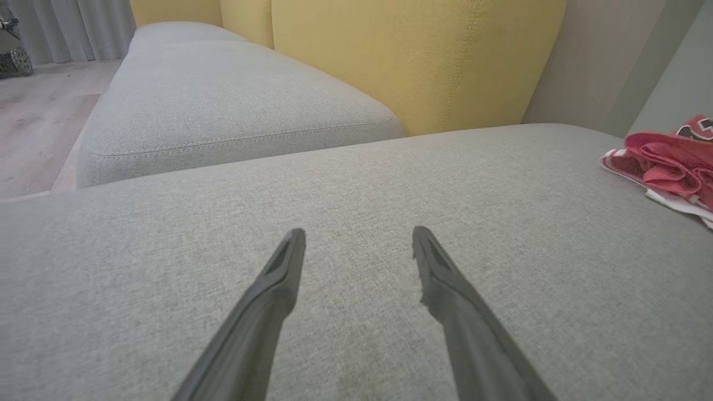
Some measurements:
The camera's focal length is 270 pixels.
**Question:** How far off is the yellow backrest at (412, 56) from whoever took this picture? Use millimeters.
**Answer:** Its depth is about 566 mm.

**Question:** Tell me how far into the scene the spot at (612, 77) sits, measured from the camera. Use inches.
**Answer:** Estimated at 21.4 in.

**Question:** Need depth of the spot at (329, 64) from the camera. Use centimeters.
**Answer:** It's roughly 85.4 cm from the lens.

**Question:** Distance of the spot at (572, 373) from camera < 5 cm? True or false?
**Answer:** false

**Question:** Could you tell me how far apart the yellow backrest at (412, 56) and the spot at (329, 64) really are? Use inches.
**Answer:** Straight line: 14.9 in.

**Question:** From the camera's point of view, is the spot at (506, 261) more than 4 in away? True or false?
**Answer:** true

